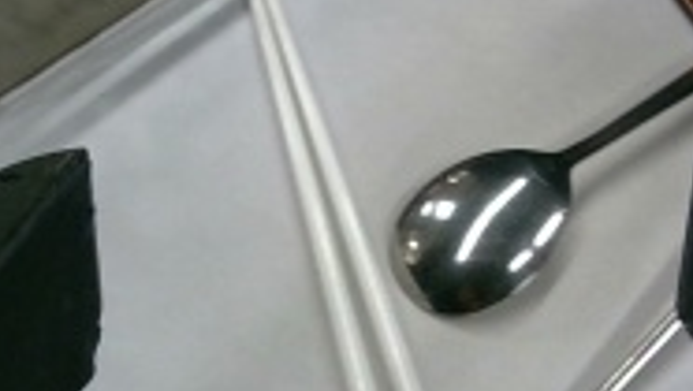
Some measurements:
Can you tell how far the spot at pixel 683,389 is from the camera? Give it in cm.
20.0
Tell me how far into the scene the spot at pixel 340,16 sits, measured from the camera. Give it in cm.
26.0
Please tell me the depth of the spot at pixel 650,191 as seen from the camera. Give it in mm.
231
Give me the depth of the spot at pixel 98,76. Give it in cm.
23.7
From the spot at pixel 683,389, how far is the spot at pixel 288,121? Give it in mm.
124
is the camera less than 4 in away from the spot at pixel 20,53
no
